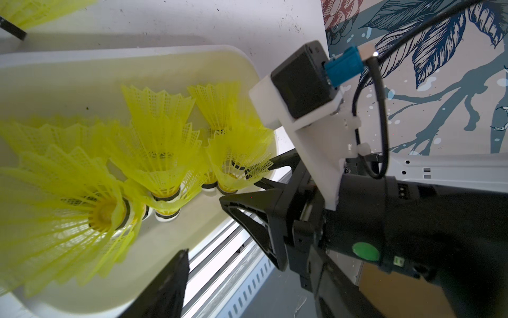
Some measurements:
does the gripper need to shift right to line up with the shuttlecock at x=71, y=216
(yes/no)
No
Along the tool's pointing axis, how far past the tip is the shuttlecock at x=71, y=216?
0.028 m
